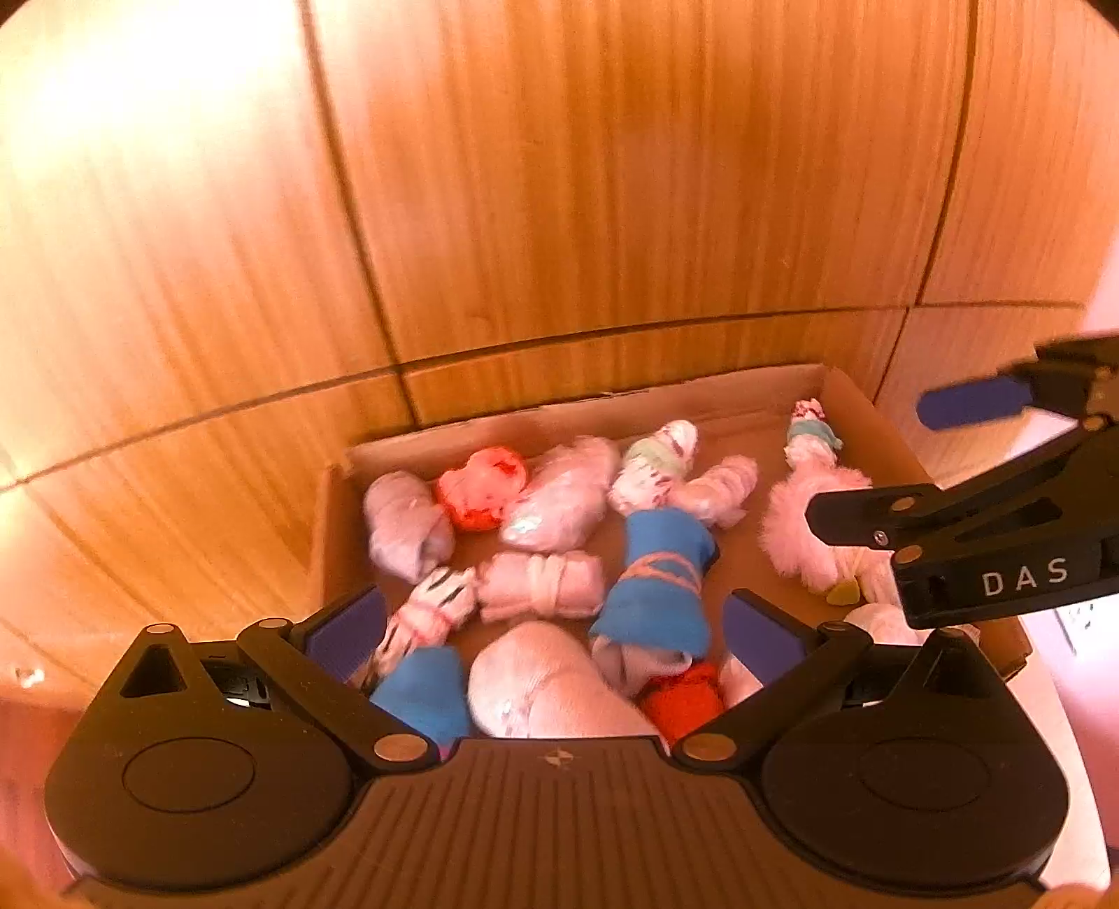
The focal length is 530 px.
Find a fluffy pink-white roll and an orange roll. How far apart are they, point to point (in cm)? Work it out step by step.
Fluffy pink-white roll: at (559, 500), depth ≈ 23.8 cm
Orange roll: at (483, 485), depth ≈ 25.0 cm
Offset across the image ≈ 3.7 cm
Depth offset = 25.0 − 23.8 = 1.2 cm
Distance = √(offset across the image² + depth offset²) = √(3.7² + 1.2²) = 3.9 cm
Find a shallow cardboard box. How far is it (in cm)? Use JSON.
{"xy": [849, 402], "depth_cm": 26.4}
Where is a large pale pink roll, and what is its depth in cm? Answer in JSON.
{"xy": [546, 682], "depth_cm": 17.1}
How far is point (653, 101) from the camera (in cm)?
18.1
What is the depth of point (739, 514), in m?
0.24
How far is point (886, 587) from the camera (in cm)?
18.9
